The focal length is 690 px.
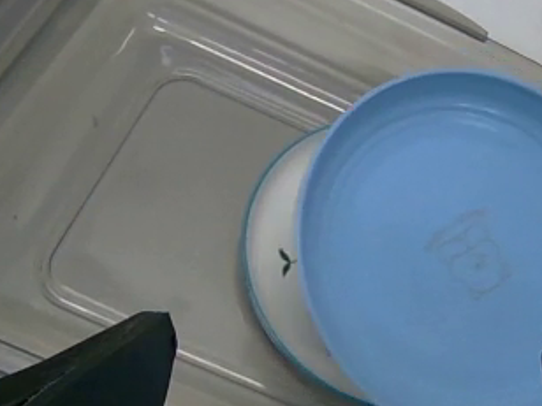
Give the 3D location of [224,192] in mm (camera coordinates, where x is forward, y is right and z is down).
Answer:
(467, -29, -6)

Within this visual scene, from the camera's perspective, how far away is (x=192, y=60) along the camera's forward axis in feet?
1.672

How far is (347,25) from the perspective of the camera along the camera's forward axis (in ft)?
1.604

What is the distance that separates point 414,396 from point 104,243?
8.62 inches

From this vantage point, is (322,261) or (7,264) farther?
(7,264)

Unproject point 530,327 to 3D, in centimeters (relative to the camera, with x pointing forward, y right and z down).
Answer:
(34.8, 13.7, 6.6)

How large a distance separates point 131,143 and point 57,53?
82 millimetres

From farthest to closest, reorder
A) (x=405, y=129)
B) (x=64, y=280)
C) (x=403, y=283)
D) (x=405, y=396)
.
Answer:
(x=64, y=280) > (x=405, y=129) > (x=403, y=283) > (x=405, y=396)

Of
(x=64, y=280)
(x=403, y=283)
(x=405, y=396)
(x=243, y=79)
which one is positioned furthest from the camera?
(x=243, y=79)

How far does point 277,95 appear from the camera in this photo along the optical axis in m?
0.507

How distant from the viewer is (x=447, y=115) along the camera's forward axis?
37.4cm

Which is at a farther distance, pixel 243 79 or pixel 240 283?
pixel 243 79

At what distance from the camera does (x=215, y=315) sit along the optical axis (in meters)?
0.429

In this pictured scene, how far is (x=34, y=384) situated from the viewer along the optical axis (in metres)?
0.105

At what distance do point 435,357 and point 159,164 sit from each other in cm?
22.9

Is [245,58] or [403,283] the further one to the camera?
[245,58]

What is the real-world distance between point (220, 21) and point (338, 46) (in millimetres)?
87

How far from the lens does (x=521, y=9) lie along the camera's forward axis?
0.586 meters

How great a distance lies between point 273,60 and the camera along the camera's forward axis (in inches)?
20.42

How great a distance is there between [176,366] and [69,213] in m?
0.116

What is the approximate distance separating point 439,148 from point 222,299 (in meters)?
0.163

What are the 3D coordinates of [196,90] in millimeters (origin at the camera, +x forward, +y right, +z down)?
(499, -50, -77)

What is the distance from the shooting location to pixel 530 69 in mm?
435
